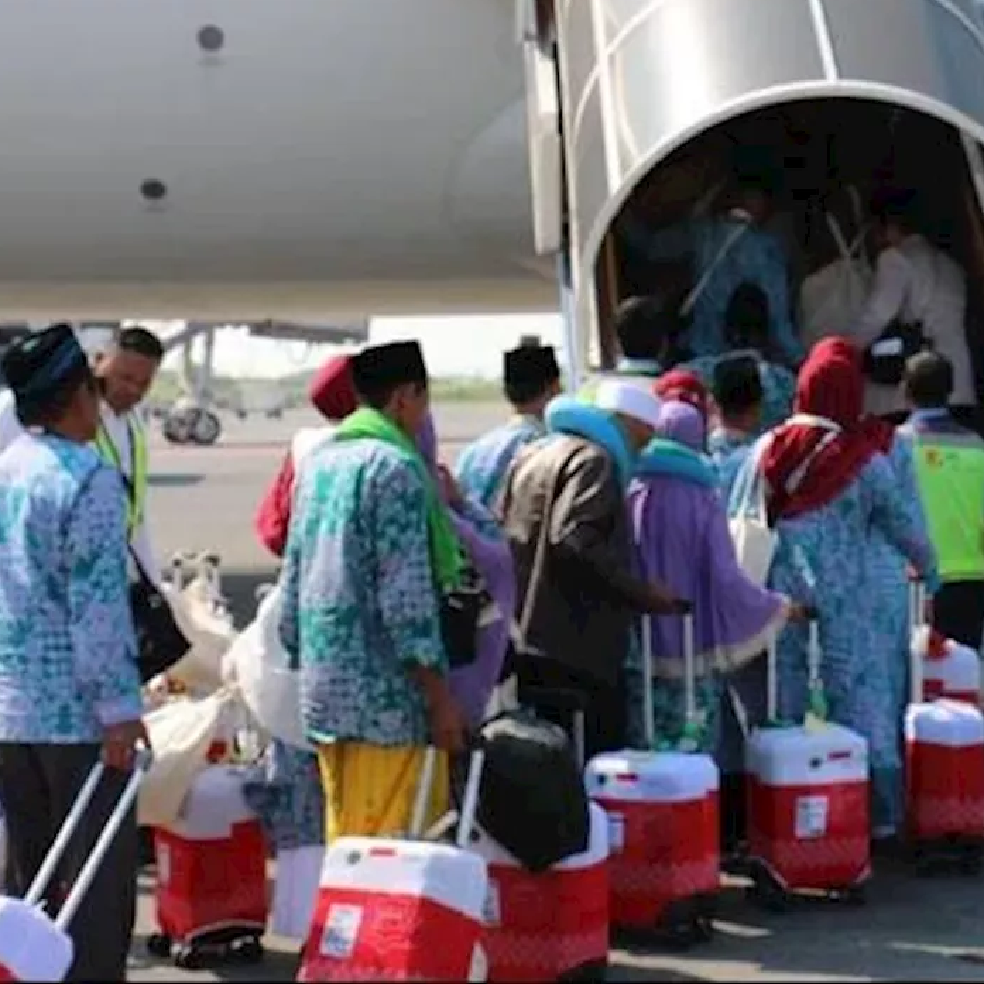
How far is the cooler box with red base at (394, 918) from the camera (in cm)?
510.5
